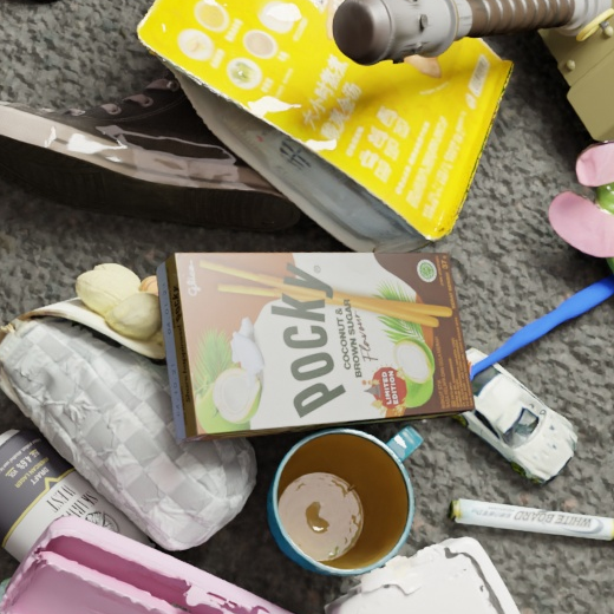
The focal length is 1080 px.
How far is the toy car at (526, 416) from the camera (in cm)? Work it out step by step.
Edges: (472, 379), (570, 458)
True size ~ 8.5 cm
Apparent size = sqrt((570 - 472)**2 + (458 - 379)**2) = 126 px
Depth = focal length * true size / apparent size = 1080 * 8.5 / 126 = 72.9 cm
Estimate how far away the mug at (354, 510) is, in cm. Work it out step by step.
Edges: (267, 504), (415, 504)
True size ~ 9.2 cm
Apparent size = 415 - 267 = 148 px
Depth = focal length * true size / apparent size = 1080 * 9.2 / 148 = 67.1 cm
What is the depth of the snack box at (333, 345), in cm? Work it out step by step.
Edges: (166, 349), (459, 319)
True size ~ 17.5 cm
Apparent size = sqrt((459 - 166)**2 + (349 - 319)**2) = 295 px
Depth = focal length * true size / apparent size = 1080 * 17.5 / 295 = 64.1 cm
